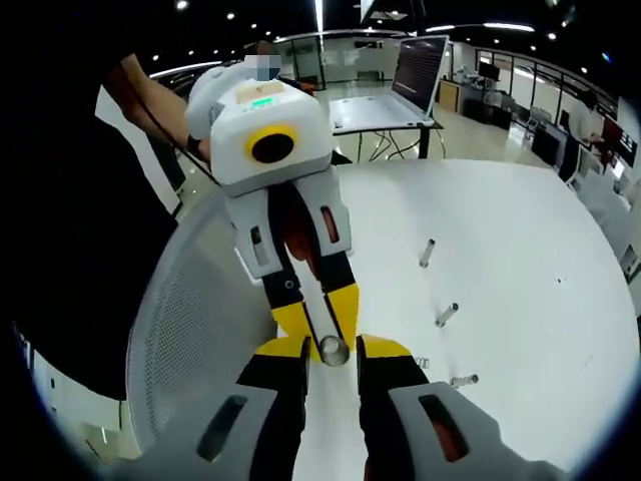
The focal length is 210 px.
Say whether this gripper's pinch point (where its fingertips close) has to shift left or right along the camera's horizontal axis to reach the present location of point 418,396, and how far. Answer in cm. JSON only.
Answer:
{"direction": "right", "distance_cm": 2.4}

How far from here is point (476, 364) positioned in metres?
0.21

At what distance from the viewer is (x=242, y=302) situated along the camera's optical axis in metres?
0.32

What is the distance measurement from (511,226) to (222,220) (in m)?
0.60

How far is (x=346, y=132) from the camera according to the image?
0.45 meters

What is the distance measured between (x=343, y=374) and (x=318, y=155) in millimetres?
257

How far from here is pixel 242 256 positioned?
132 millimetres

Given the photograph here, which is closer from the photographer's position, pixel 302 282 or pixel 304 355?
pixel 304 355

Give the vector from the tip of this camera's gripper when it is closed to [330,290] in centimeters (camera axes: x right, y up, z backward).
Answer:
(-0.3, 3.3, -0.7)

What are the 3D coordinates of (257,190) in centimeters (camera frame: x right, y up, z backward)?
(-4.9, 3.8, -13.8)

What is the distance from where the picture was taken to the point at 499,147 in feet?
7.47

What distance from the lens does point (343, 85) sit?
14.160 feet

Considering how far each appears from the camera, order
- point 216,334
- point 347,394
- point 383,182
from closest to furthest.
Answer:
point 347,394
point 216,334
point 383,182

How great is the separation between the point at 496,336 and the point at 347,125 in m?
0.53

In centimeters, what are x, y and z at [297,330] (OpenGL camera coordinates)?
(-2.0, -5.4, -12.7)

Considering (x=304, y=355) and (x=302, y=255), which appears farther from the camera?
(x=302, y=255)

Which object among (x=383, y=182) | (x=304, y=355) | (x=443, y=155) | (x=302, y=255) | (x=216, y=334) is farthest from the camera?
(x=443, y=155)

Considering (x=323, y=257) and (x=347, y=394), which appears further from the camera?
(x=347, y=394)

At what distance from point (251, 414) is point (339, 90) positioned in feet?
18.12

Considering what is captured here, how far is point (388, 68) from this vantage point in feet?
12.71

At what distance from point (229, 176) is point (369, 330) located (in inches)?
10.25

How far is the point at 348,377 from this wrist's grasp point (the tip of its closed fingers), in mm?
161

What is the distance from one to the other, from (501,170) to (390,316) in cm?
66.5

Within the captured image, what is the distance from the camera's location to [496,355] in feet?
0.69

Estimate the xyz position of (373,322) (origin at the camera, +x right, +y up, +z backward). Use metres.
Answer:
(0.064, -0.110, -0.287)

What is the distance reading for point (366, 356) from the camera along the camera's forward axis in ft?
0.27

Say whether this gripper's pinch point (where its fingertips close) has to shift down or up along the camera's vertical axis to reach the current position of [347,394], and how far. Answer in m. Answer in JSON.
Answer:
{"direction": "down", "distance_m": 0.130}
